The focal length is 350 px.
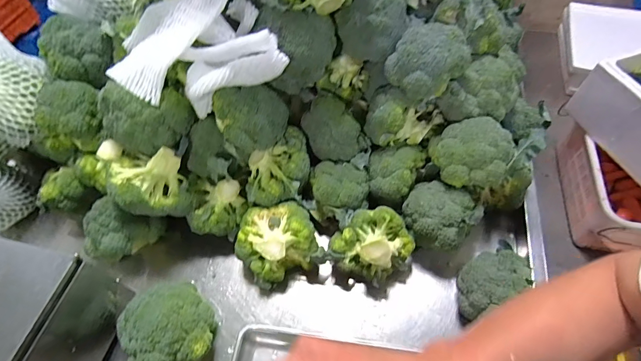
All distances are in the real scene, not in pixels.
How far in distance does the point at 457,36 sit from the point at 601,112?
3.355 ft

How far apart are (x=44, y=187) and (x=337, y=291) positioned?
0.54 metres

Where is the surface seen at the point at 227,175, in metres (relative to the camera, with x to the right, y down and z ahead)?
(-0.153, -0.008, 0.569)

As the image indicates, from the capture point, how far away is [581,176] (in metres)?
1.36

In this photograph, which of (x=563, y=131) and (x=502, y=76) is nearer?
(x=502, y=76)

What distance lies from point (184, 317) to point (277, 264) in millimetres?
148

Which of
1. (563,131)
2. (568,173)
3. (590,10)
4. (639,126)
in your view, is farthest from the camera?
(590,10)

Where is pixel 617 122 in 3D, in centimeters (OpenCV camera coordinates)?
(100.4, -19.5, 117.8)

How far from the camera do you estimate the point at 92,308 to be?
20.39 inches

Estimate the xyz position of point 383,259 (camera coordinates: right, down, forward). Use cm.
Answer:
(8.9, 11.2, 49.4)

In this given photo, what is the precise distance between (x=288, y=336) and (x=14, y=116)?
56.4 centimetres

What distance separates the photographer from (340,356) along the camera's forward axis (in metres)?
0.29

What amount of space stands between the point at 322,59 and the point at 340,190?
197mm

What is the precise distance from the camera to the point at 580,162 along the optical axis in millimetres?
1366

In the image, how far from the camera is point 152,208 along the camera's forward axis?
1.703 ft

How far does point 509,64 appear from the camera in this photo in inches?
26.19

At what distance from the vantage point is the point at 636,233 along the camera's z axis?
1.14 m

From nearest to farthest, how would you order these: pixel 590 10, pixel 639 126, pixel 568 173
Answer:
pixel 639 126
pixel 568 173
pixel 590 10

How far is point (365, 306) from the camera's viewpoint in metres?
0.54

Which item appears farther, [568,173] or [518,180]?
[568,173]

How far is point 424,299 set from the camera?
542 mm

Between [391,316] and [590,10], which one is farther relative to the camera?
[590,10]

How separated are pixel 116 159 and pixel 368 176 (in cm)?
41.3
